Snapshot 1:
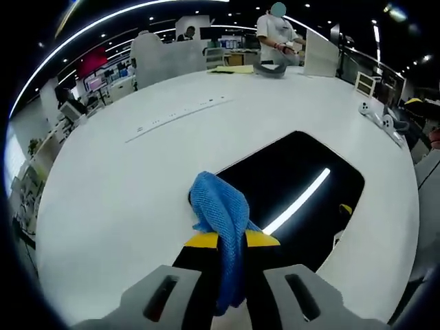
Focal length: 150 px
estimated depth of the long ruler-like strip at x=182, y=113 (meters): 0.315
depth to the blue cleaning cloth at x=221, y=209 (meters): 0.115
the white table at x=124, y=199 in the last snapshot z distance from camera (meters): 0.162
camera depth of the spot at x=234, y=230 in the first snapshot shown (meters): 0.102
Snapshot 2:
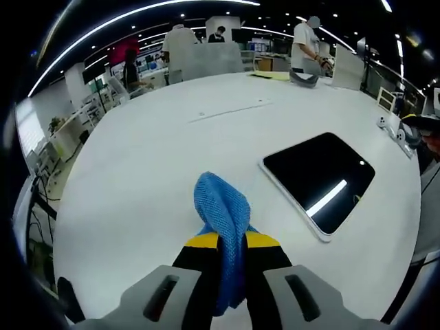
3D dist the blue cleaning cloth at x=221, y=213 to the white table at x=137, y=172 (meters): 0.211
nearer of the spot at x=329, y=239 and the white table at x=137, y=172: spot at x=329, y=239
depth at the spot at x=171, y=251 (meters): 0.144
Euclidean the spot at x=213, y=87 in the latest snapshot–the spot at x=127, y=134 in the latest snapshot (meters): 0.415
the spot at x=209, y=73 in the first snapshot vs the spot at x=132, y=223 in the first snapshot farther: spot at x=209, y=73 in the first snapshot
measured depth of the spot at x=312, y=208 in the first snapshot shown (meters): 0.138
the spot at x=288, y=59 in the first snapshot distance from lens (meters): 1.094
